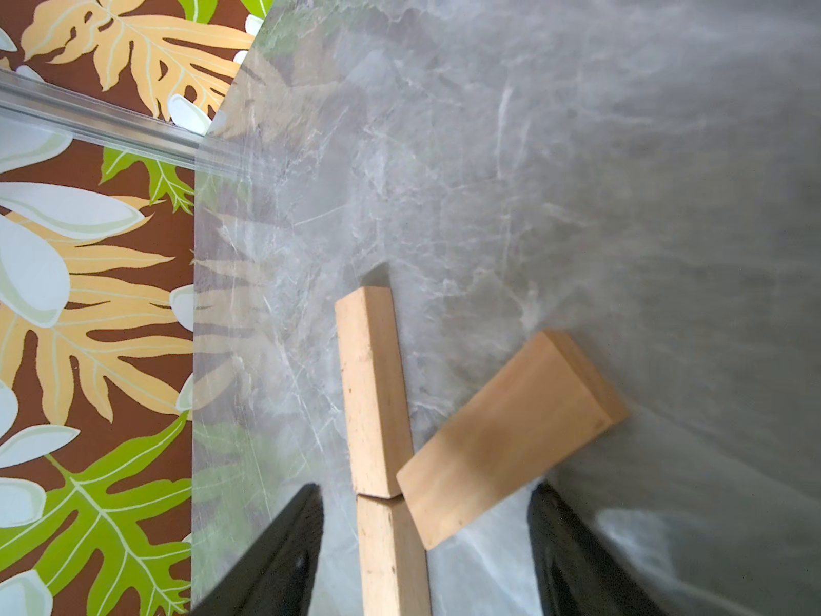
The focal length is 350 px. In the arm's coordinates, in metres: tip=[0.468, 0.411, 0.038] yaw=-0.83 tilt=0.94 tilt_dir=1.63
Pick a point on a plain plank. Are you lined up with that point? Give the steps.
Plain plank: at (547, 403)
Where the gripper would land, going straight down: (454, 491)
Error right in the image ≈ 0.030 m
Error up in the image ≈ 0.028 m
Image right, in the arm's axes = (cos(yaw), sin(yaw)) = (cos(-0.83), sin(-0.83)) = (0.675, -0.738)
Image up, in the arm's axes = (-sin(yaw), cos(yaw)) = (0.738, 0.675)
Move = error right * image right + error up * image up = 0.030 * (0.675, -0.738) + 0.028 * (0.738, 0.675) = (0.041, -0.003) m
Target = tip + move = (0.468, 0.411) + (0.041, -0.003) = (0.509, 0.408) m
Length of the move = sqrt(0.041^2 + (-0.003)^2) = 0.041 m
Lined up (within 0.02 m)? 0.041 >= 0.02, so no
